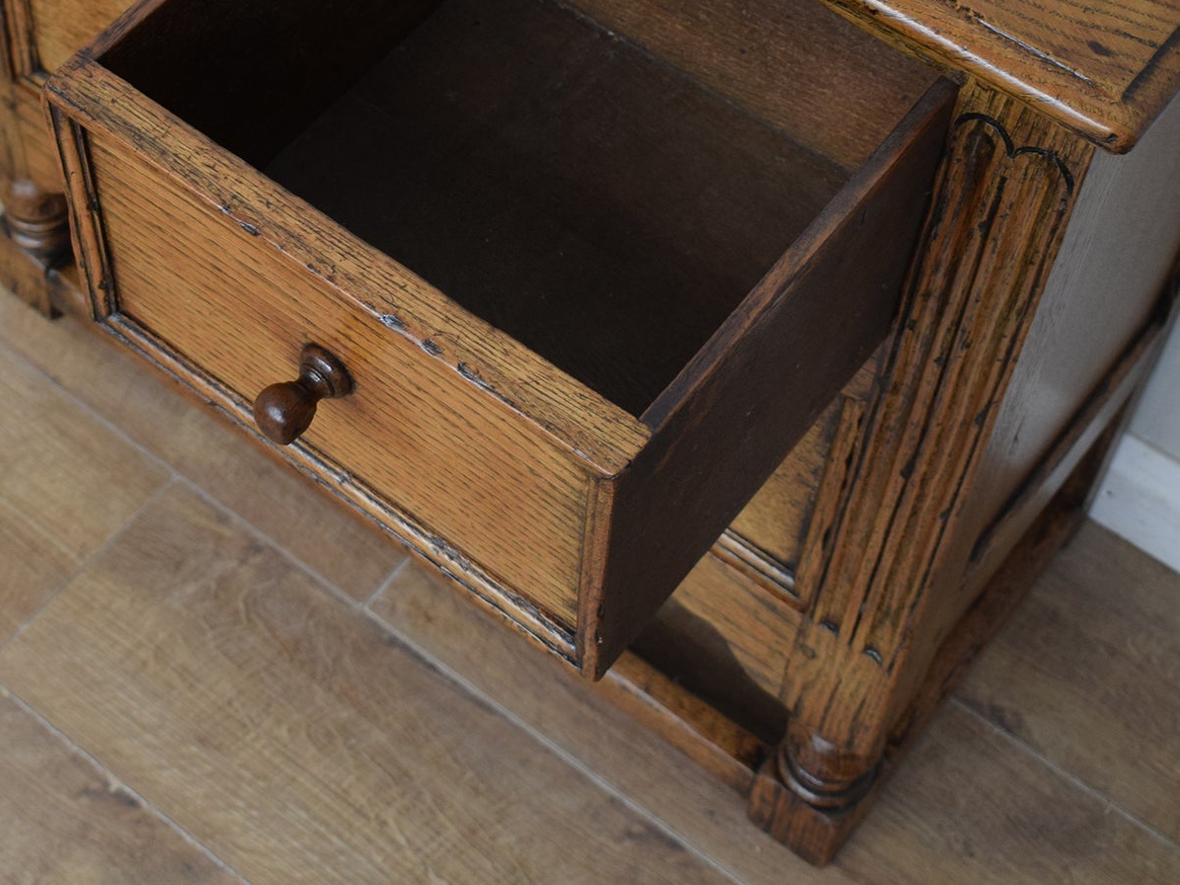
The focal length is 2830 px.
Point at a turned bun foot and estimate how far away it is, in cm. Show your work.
Location: (31, 240)
Endpoints: (25, 178), (47, 319)
Span in pixels = √((47 − 25)² + (319 − 178)²) = 143 px
Physical span ≈ 9.1 cm
Depth = focal length × physical span / span in pixels = 2830 × 9.1 / 143 = 180.1 cm
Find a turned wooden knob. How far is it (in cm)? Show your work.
Location: (301, 394)
Endpoints: (262, 433), (339, 359)
Span in pixels = √((339 − 262)² + (433 − 359)²) = 107 px
Physical span ≈ 4.5 cm
Depth = focal length × physical span / span in pixels = 2830 × 4.5 / 107 = 119.0 cm
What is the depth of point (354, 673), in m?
1.681
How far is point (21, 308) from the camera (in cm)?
186.3
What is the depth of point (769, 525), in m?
1.467
